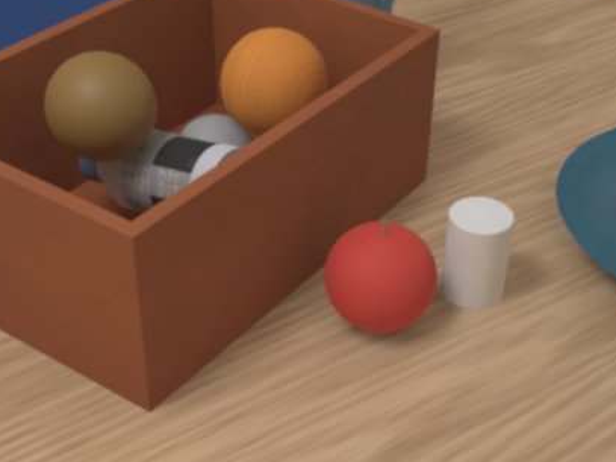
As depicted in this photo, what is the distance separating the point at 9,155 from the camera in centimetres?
73.1

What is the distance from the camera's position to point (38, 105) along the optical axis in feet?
2.416

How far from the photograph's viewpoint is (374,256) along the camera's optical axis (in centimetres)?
64.0

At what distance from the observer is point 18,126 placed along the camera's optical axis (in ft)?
2.391

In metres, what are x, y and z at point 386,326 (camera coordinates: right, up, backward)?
(0.047, -0.056, -0.651)

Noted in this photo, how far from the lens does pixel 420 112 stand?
0.768 m

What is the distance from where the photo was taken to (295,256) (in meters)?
0.694

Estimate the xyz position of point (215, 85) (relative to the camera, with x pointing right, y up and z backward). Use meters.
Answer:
(-0.073, 0.115, -0.889)

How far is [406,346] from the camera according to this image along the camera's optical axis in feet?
2.186

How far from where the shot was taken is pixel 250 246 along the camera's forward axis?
64.4cm

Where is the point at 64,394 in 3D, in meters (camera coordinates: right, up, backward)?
(-0.137, -0.092, -0.629)

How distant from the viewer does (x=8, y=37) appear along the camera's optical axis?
282.2 cm
